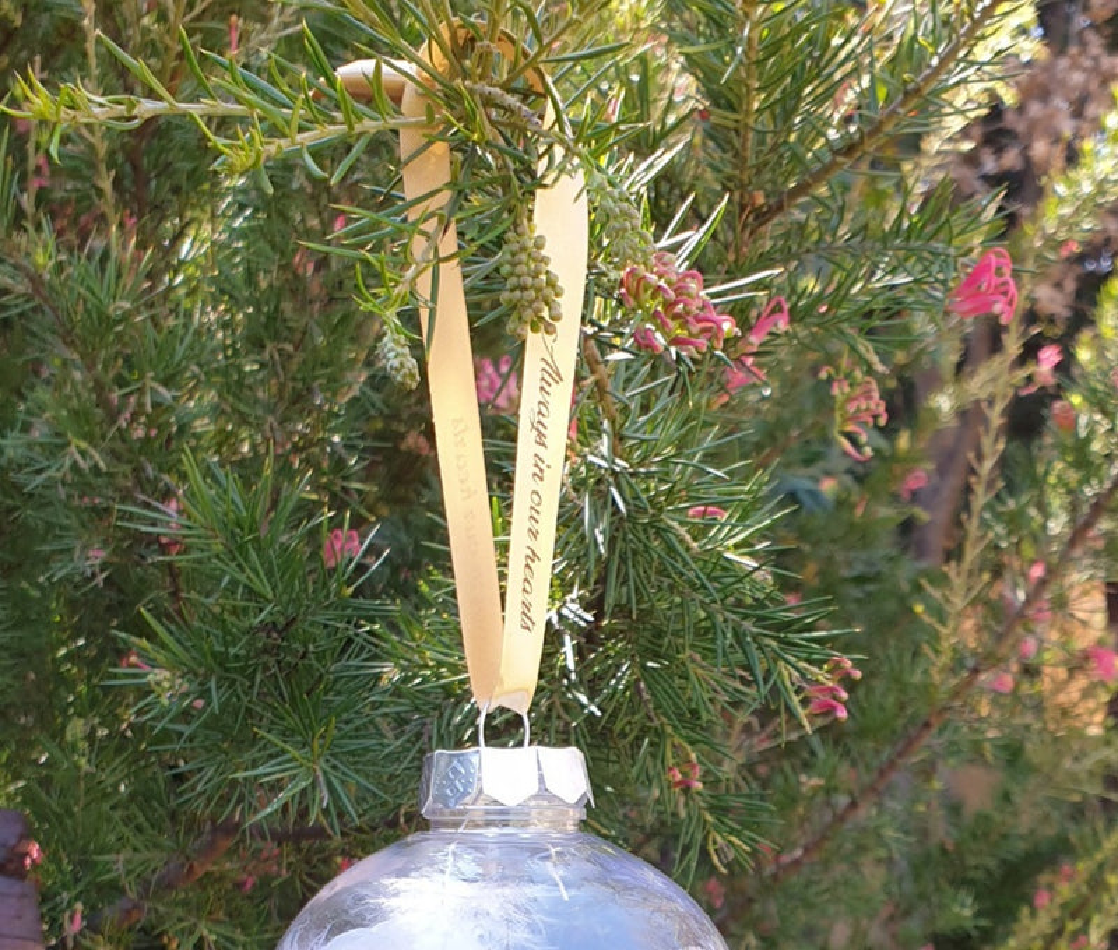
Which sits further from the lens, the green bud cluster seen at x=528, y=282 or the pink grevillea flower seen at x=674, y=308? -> pink grevillea flower
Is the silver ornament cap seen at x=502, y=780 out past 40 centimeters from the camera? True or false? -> false
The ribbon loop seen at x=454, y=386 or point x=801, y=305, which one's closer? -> ribbon loop seen at x=454, y=386
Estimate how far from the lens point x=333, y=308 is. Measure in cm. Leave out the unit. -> 53.7
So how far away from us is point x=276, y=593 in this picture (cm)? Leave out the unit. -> 46.4
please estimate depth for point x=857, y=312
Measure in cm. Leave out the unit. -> 51.5
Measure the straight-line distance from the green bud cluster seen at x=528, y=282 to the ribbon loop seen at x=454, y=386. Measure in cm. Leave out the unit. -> 3.7
